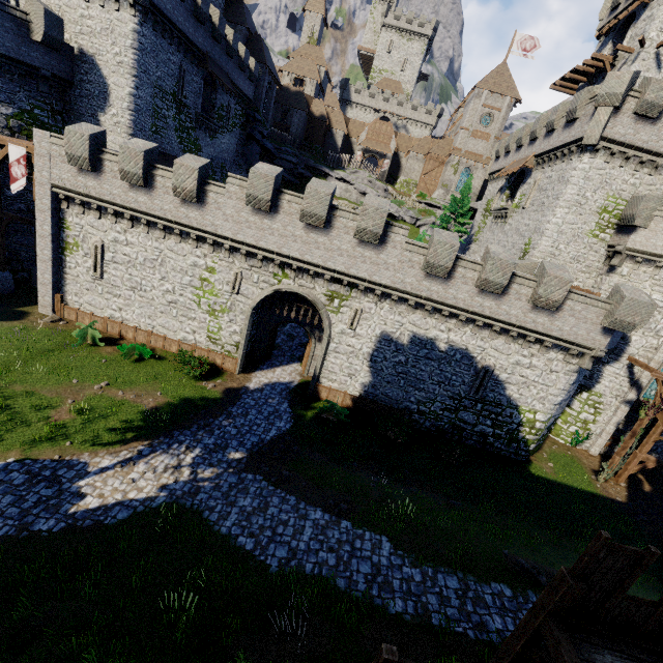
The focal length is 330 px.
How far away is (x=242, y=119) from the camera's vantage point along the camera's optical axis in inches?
1550

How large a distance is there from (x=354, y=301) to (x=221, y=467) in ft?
36.2

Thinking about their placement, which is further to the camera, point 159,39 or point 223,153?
point 223,153

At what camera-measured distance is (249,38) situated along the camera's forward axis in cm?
4044

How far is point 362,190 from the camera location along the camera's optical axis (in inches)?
2046

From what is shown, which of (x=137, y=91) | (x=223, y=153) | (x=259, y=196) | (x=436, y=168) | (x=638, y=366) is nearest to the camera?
(x=259, y=196)

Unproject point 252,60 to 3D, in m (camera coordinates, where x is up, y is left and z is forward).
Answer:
(29.52, 8.64, 36.12)

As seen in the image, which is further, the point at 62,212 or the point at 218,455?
the point at 62,212

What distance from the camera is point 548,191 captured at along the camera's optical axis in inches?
1003

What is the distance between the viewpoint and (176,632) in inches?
340

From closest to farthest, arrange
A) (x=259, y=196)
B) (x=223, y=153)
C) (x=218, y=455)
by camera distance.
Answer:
(x=218, y=455) < (x=259, y=196) < (x=223, y=153)

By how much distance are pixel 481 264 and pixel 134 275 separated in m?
20.3

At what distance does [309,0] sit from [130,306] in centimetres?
6648

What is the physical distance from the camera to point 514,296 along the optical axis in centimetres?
1786

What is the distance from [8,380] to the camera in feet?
51.3

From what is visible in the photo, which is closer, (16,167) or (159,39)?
(16,167)

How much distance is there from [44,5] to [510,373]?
3526cm

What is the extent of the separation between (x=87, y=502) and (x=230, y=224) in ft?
45.9

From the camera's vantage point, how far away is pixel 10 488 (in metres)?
11.2

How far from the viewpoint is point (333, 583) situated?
1030 centimetres

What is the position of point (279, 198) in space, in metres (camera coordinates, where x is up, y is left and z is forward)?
(7.03, 2.76, 17.50)

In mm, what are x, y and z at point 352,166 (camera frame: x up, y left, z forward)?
(27009, -3471, 54188)

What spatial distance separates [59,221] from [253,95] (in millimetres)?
29581
